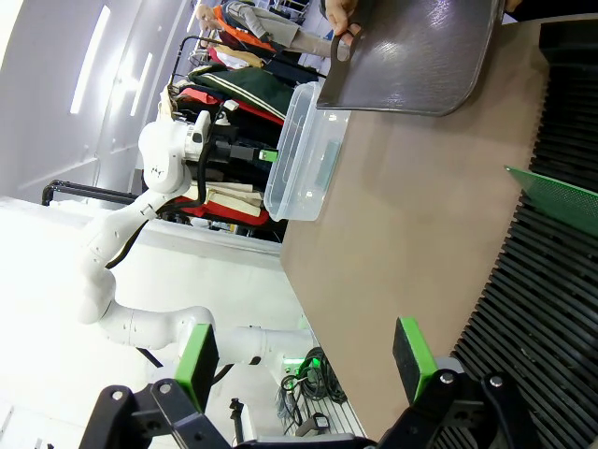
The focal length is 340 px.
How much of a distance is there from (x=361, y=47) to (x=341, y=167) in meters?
0.28

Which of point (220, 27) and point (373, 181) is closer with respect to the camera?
point (373, 181)

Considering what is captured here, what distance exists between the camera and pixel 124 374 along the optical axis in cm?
203.1

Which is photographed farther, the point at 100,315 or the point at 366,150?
the point at 100,315

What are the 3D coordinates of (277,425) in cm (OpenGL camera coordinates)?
(-7.6, -68.1, -106.0)

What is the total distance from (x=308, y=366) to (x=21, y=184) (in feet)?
8.46

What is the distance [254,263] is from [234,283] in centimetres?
17.6

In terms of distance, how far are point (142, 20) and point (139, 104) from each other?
1.62 m

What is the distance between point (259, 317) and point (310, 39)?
246.4 centimetres

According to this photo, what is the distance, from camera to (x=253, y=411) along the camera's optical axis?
1.13 meters

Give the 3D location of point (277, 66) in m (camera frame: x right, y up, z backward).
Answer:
(-0.209, 1.595, -3.009)

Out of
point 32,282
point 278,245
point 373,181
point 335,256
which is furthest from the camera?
point 278,245

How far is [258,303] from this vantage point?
210.1 centimetres

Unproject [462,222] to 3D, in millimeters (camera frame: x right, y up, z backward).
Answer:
(186, 11, -355)

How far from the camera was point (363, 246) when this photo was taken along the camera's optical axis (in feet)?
1.86

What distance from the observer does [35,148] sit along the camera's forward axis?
6.967 ft

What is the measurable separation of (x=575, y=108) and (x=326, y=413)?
0.85m

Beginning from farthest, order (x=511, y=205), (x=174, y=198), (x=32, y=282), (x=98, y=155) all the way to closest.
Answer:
(x=98, y=155), (x=32, y=282), (x=174, y=198), (x=511, y=205)

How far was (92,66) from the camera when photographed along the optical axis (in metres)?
2.73

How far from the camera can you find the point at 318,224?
793mm

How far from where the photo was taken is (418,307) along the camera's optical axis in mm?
399

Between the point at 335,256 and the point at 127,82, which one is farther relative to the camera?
the point at 127,82

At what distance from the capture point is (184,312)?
3.046 feet
